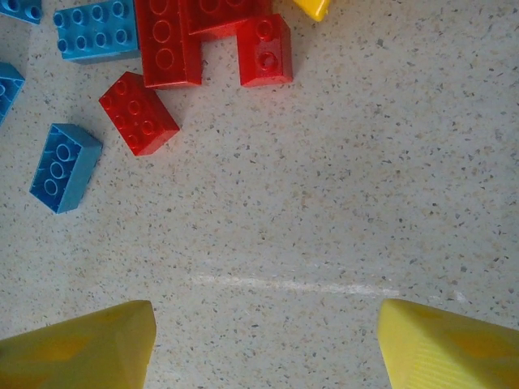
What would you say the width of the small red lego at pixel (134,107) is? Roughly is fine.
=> 3 cm.
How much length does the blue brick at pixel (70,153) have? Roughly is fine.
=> 7 cm.
